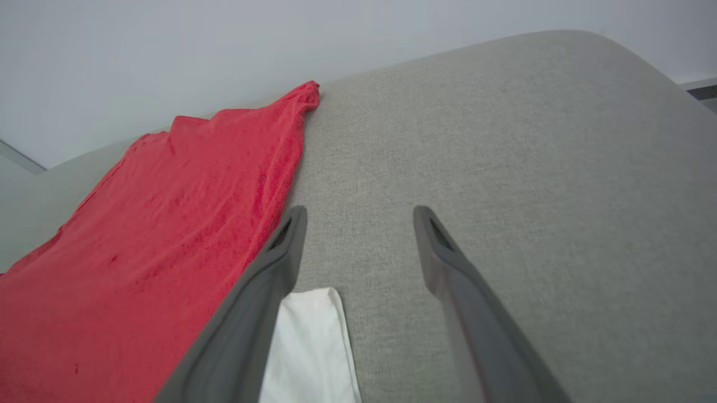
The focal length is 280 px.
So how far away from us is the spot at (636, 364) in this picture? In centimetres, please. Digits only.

13.2

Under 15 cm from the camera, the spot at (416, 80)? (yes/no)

No.

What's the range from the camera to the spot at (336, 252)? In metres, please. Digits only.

0.211

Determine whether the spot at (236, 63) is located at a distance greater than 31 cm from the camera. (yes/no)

Yes.

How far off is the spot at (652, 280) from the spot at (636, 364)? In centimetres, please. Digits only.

5.1

